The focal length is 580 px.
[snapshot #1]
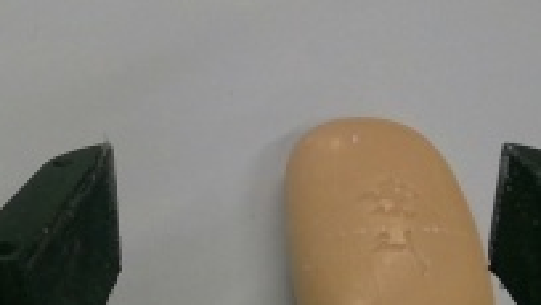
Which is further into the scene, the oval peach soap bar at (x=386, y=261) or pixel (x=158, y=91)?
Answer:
Pixel (x=158, y=91)
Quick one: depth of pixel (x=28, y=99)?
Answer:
20.2 centimeters
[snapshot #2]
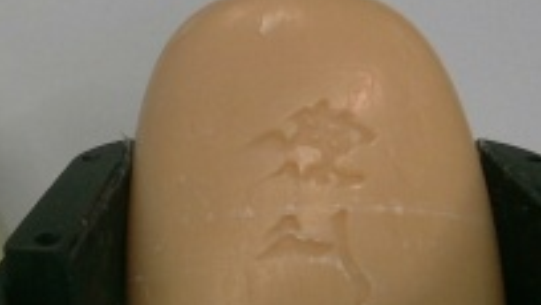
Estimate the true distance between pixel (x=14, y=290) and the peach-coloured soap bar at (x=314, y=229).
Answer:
3.7 centimeters
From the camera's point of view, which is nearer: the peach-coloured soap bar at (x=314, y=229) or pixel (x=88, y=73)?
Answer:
The peach-coloured soap bar at (x=314, y=229)
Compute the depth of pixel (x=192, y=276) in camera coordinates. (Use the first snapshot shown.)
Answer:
17.4 centimeters
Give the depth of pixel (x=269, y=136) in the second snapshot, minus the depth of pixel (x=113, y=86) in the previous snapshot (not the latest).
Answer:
-13.2 centimeters
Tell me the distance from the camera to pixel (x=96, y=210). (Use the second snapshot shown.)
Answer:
7.5 centimeters
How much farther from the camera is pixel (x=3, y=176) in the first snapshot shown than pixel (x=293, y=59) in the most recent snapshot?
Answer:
9.9 centimeters
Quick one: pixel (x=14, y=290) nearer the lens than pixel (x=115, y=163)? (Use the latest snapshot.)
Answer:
Yes
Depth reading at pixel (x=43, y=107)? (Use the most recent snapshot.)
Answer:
20.3 centimeters
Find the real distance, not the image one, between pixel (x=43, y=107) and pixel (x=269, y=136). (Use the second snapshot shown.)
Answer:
14.9 centimeters
